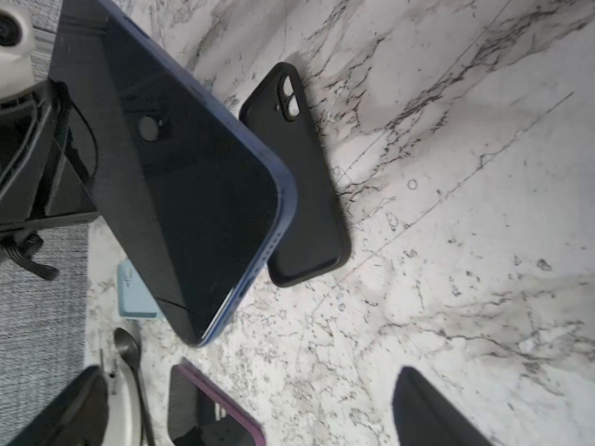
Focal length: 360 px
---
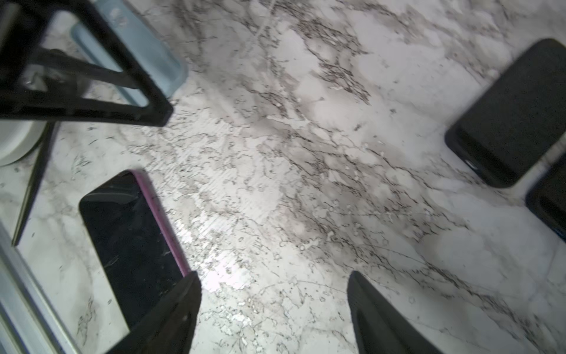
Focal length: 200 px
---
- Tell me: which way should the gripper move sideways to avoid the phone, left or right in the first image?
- right
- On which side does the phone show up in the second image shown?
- left
